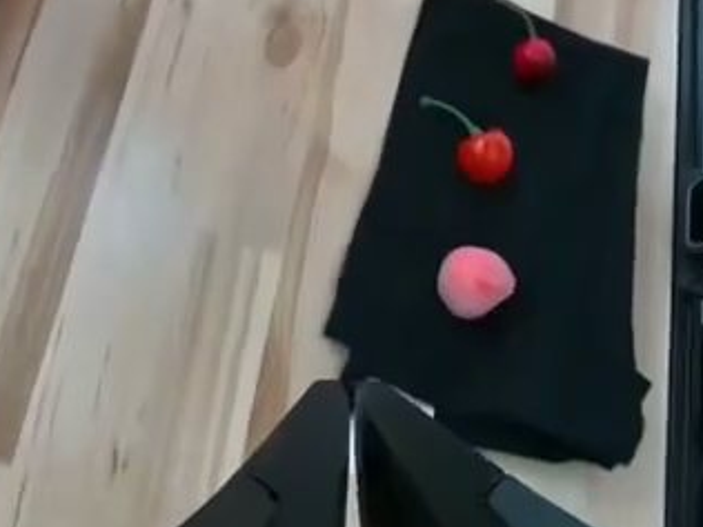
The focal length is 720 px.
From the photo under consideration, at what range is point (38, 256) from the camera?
0.944 ft

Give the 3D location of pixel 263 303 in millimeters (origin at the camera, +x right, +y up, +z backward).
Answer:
(-40, -18, -323)

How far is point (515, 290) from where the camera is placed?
1.201ft

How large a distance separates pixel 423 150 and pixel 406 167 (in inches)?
0.60

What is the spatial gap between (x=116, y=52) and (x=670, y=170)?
0.325m

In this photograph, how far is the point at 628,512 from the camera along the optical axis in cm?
37.3

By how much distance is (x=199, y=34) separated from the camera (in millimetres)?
344

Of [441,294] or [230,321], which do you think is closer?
[230,321]

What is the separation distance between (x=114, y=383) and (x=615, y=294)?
0.822ft

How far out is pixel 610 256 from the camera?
388 millimetres

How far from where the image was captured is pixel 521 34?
412 mm

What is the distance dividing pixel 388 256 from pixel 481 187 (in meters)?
0.069

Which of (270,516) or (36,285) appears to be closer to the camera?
(270,516)

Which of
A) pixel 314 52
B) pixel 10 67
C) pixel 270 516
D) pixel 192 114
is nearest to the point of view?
pixel 270 516

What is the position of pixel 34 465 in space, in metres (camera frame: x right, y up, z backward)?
(-0.123, -0.078, -0.267)

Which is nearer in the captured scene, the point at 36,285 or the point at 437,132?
the point at 36,285

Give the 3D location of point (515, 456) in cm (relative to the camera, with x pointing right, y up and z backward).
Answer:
(7.9, -9.4, -35.3)

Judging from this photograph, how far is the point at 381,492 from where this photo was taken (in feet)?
0.277

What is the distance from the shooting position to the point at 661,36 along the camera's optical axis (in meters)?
0.481

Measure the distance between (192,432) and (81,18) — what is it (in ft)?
0.629

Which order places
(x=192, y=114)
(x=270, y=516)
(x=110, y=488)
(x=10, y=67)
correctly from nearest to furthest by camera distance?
1. (x=270, y=516)
2. (x=110, y=488)
3. (x=10, y=67)
4. (x=192, y=114)

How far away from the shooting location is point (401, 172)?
1.203 feet

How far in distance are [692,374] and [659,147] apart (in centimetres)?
13.7
